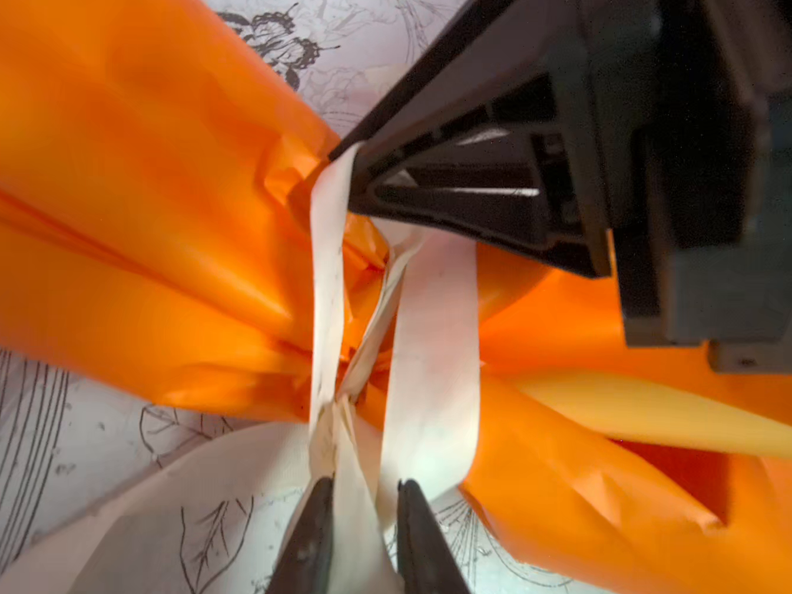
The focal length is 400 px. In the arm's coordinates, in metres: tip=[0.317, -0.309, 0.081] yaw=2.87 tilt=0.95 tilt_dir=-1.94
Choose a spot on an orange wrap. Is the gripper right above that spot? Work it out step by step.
Orange wrap: pixel (71, 155)
Going straight down, the gripper lands at: (361, 505)
Error right in the picture ≈ -0.076 m
Error up in the picture ≈ 0.073 m
Picture right, in the arm's axes = (cos(yaw), sin(yaw)) = (cos(2.87), sin(2.87)) = (-0.963, 0.268)
Picture up, in the arm's axes = (-sin(yaw), cos(yaw)) = (-0.268, -0.963)
Move = error right × picture right + error up × picture up = -0.076 × (-0.963, 0.268) + 0.073 × (-0.268, -0.963) = (0.054, -0.091) m
New position = tip + move = (0.317, -0.309) + (0.054, -0.091) = (0.371, -0.400) m
Distance to move = √(0.054² + (-0.091)²) = 0.106 m
Lined up (within 0.02 m)? 0.106 ≥ 0.02, so no
